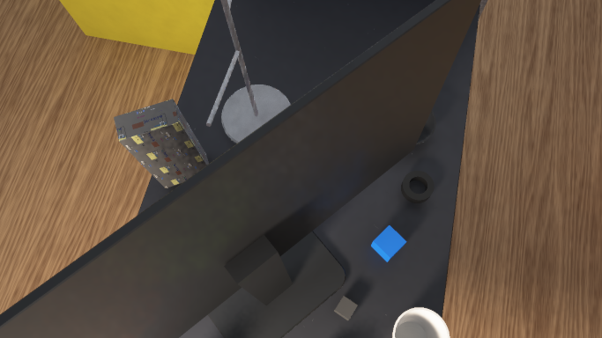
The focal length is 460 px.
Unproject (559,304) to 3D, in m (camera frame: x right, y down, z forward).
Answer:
(0.786, 0.412, 1.378)

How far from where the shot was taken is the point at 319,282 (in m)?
0.759

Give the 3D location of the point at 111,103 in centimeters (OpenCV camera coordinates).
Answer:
(-68.4, -23.7, 170.5)

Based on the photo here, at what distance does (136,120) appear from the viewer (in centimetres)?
66.5

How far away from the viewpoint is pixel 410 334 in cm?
72.8

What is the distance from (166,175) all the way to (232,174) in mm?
487

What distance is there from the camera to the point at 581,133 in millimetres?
1580

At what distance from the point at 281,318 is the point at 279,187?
377 mm

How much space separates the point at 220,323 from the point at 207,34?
57.0 centimetres

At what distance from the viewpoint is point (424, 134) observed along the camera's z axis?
846 millimetres

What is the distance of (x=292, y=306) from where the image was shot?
0.747 m

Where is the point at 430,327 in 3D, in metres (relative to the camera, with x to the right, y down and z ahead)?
(0.199, 0.244, 0.700)

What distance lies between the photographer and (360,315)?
0.746m

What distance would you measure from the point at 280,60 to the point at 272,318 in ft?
1.623

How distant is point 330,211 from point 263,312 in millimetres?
218

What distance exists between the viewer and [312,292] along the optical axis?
753mm

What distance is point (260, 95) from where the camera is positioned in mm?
888
